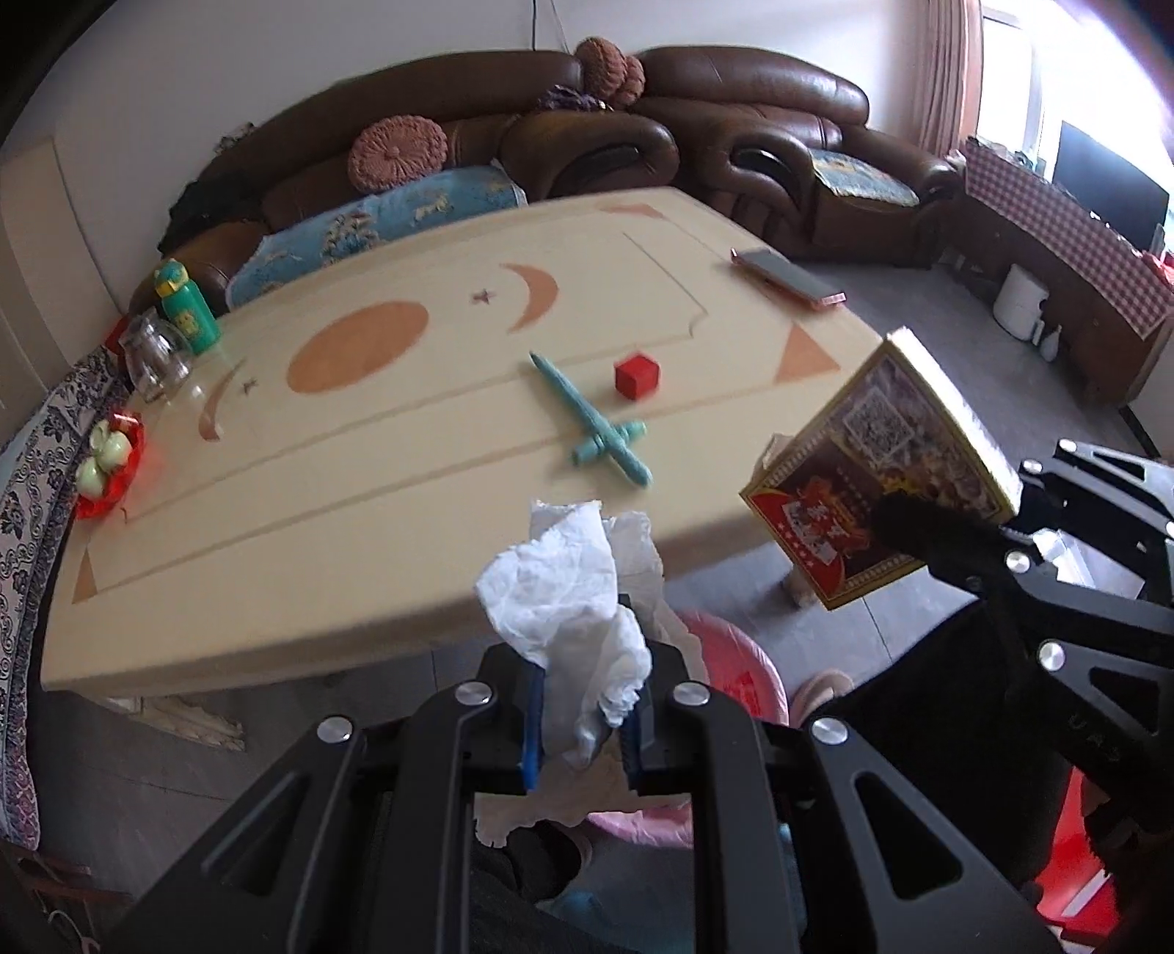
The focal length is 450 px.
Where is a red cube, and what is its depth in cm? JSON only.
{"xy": [637, 376], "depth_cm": 38.2}
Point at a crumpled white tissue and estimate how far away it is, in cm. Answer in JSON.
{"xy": [569, 617], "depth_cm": 8.9}
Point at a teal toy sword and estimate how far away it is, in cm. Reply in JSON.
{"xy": [595, 426], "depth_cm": 36.9}
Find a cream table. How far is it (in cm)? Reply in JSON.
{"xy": [367, 470], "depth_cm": 38.0}
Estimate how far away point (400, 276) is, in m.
0.625
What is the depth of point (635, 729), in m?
0.074
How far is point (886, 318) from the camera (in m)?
1.266
